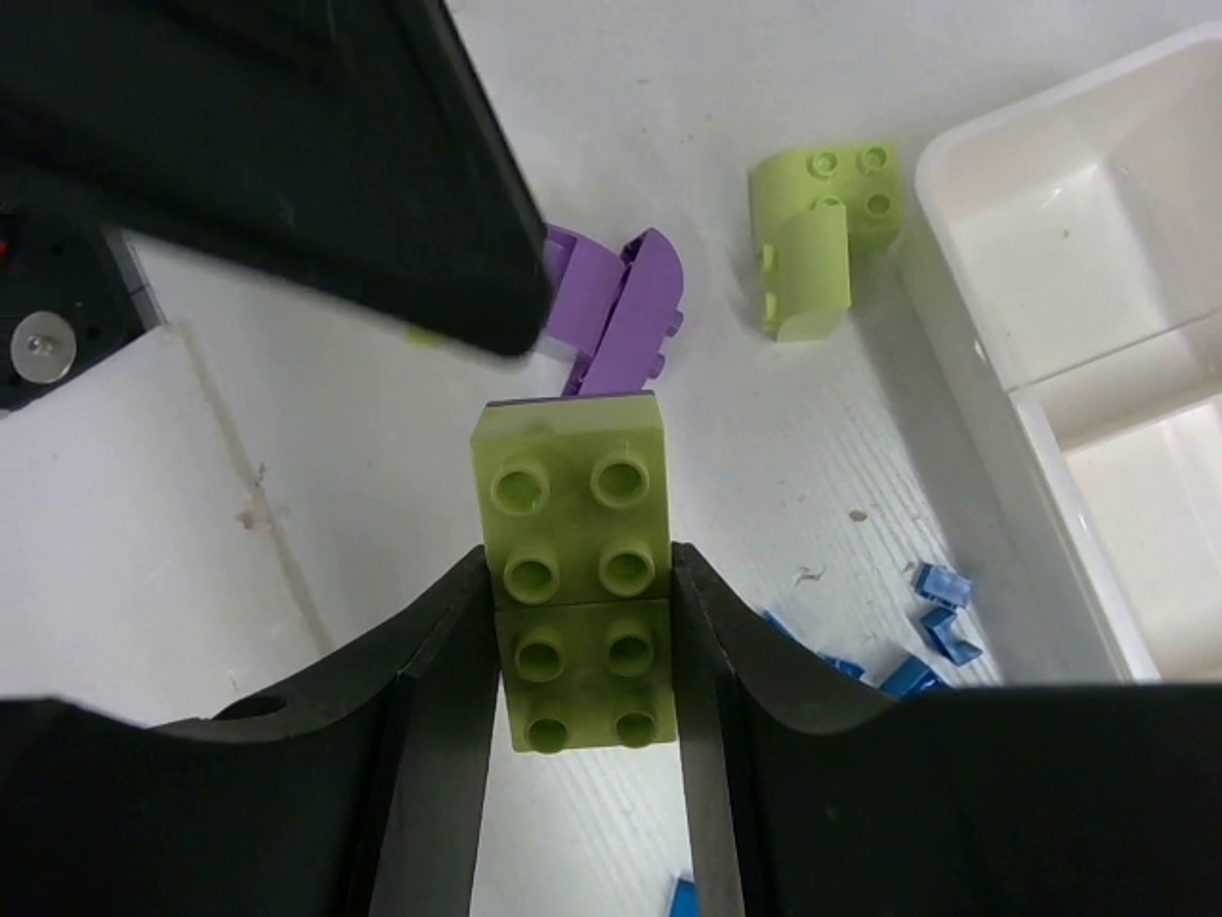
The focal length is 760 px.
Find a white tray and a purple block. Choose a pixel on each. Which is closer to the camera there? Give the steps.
White tray: pixel (1062, 249), depth ≈ 25.8 cm
Purple block: pixel (587, 272), depth ≈ 22.8 cm
Compare the depths: 22.8 < 25.8
Closer: purple block
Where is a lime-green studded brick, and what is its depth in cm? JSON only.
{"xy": [587, 667], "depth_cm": 13.2}
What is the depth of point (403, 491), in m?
0.290
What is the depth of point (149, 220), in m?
0.077
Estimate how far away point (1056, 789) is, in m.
0.031
